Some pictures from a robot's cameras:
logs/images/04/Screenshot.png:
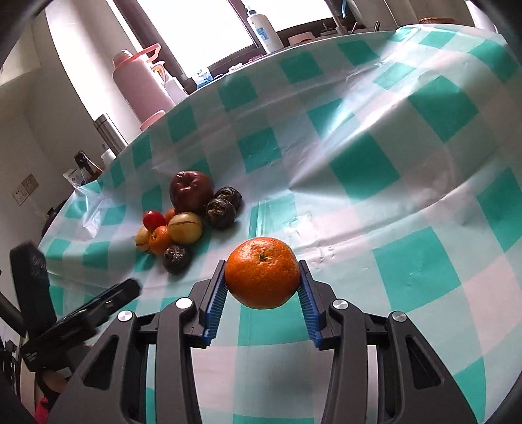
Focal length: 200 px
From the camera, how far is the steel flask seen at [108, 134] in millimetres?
around 504 mm
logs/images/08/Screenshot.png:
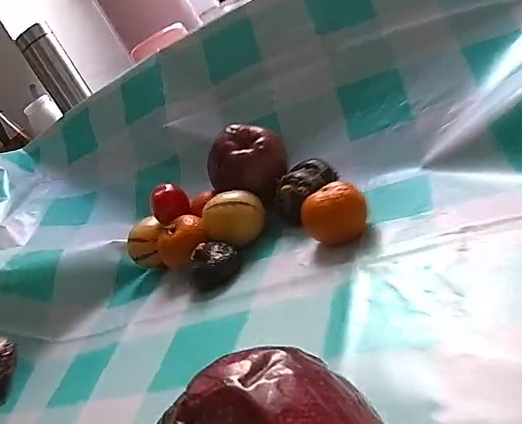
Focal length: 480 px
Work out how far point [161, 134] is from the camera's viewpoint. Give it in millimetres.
around 482 mm
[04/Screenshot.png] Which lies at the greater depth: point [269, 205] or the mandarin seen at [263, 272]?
point [269, 205]
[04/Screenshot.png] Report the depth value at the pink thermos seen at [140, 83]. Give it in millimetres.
around 428 mm
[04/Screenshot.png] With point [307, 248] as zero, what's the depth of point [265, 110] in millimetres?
around 100 mm
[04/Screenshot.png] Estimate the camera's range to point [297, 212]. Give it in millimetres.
around 209 mm
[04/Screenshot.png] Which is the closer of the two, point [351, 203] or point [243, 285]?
point [243, 285]
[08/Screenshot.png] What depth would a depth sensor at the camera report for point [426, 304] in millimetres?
around 209 mm
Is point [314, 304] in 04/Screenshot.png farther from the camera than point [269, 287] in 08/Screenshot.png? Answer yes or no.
no
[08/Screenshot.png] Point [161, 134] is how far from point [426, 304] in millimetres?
around 349 mm
